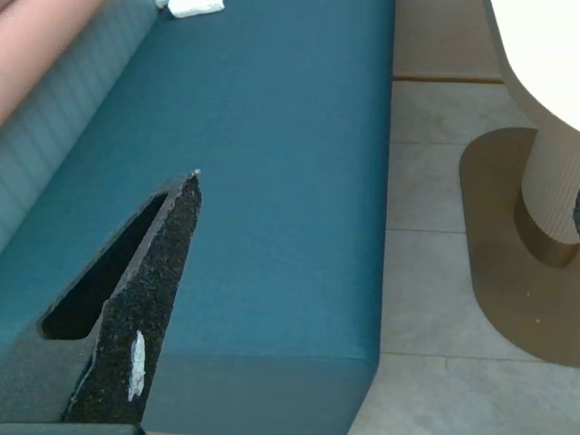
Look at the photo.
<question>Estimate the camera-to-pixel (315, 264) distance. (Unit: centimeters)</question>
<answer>About 61.0 cm.</answer>
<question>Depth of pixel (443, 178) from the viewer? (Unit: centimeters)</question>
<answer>About 128.6 cm.</answer>
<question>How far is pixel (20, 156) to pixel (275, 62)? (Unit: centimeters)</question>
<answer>About 43.5 cm.</answer>
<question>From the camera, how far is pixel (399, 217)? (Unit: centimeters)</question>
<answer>About 122.5 cm.</answer>
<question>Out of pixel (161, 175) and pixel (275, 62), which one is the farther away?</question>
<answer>Pixel (275, 62).</answer>
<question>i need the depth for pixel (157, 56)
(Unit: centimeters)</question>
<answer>About 95.3 cm.</answer>
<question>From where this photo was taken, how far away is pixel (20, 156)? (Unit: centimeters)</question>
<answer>About 71.4 cm.</answer>
